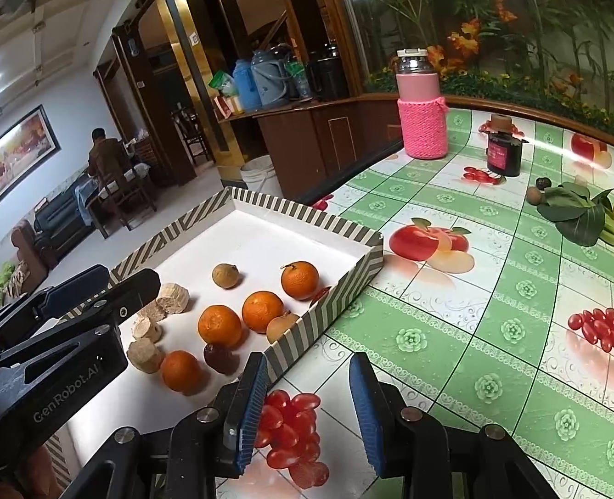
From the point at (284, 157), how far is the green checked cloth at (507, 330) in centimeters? 162.8 cm
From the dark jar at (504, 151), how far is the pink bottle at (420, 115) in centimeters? 13.8 cm
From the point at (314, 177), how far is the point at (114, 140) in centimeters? 249.5 cm
